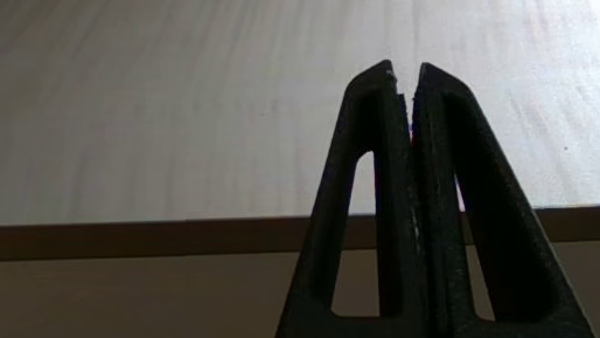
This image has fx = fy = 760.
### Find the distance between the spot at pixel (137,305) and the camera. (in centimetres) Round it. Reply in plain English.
The depth of the spot at pixel (137,305) is 32 centimetres.

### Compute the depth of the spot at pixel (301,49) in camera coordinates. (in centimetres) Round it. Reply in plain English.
Measured from the camera, the spot at pixel (301,49) is 36 centimetres away.

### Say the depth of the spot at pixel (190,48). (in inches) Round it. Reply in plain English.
In camera coordinates, the spot at pixel (190,48) has a depth of 15 inches.

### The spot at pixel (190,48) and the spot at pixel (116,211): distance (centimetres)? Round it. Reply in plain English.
The spot at pixel (190,48) and the spot at pixel (116,211) sit about 11 centimetres from each other.

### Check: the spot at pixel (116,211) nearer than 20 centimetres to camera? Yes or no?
no

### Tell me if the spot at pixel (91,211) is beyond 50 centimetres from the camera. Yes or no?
no

